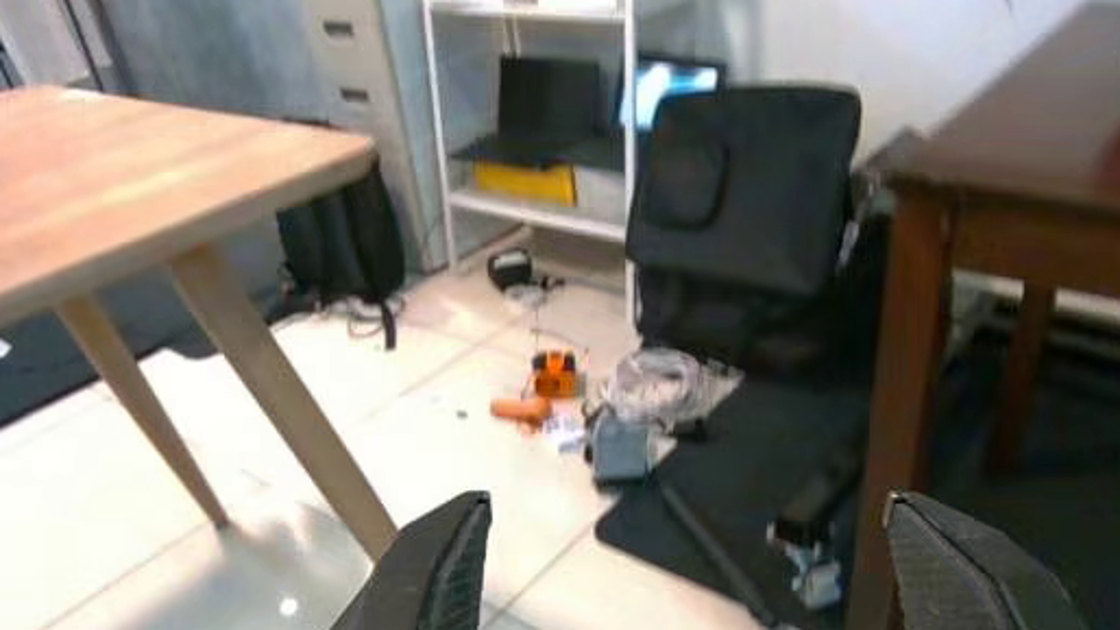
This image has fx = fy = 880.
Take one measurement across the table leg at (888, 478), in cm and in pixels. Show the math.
True size ≈ 4.5 cm
Endpoints: (866, 476), (920, 483)
Size in pixels = √((920 − 866)² + (483 − 476)²) = 54 px
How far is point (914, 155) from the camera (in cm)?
60.6
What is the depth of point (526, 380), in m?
1.630
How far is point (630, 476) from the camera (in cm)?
132.0
